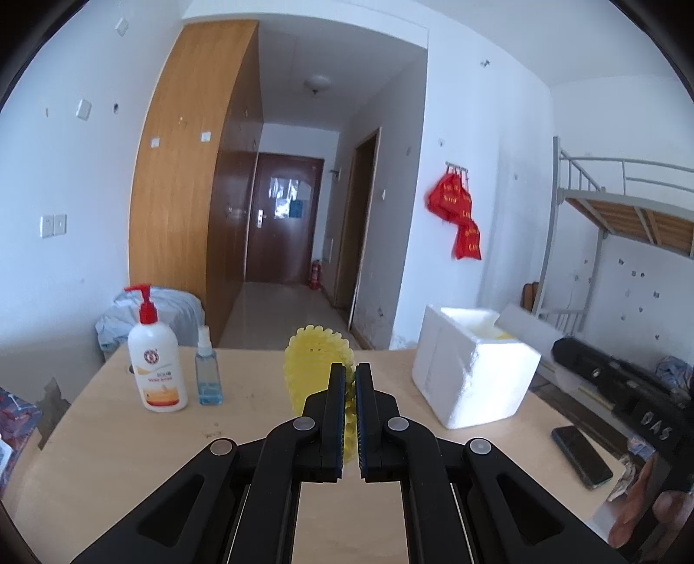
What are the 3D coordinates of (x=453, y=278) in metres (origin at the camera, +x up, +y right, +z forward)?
(0.172, 0.767, 1.844)

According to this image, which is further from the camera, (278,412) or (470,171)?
(470,171)

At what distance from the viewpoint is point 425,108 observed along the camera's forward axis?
1397 millimetres

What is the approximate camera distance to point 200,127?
117.5 cm

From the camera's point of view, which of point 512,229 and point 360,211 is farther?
point 360,211

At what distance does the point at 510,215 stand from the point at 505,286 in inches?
24.38

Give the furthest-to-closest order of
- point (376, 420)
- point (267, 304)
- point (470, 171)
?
1. point (267, 304)
2. point (470, 171)
3. point (376, 420)

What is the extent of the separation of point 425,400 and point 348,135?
361.4cm

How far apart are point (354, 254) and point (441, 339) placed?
2530mm

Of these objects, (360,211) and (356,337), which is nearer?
(356,337)

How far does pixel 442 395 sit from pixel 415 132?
178.0 cm

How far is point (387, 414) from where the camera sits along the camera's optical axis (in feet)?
0.29

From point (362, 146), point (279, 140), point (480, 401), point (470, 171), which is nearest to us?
point (480, 401)

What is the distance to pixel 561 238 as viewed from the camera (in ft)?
6.11

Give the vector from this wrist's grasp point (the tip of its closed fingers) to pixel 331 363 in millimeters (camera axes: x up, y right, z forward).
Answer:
(7, -7, -13)

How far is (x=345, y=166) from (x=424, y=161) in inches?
73.78

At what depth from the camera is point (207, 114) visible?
1157 mm

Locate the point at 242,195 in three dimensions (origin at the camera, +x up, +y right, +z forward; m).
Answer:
(1.212, -1.211, 2.688)

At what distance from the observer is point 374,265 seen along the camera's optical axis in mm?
2180

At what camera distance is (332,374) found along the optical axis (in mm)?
107

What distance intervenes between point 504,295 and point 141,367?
7.963 feet

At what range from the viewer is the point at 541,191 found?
6.111 feet

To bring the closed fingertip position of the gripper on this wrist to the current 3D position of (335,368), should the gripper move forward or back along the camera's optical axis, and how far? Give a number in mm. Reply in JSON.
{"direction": "back", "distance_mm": 20}

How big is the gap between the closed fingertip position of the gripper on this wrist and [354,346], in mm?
2246

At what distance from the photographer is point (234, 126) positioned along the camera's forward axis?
150.8cm

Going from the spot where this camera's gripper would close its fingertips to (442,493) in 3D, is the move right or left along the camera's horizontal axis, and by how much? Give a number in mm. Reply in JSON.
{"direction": "right", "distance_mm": 22}

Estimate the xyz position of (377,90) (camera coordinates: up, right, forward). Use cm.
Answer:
(218.4, 29.1, 211.0)
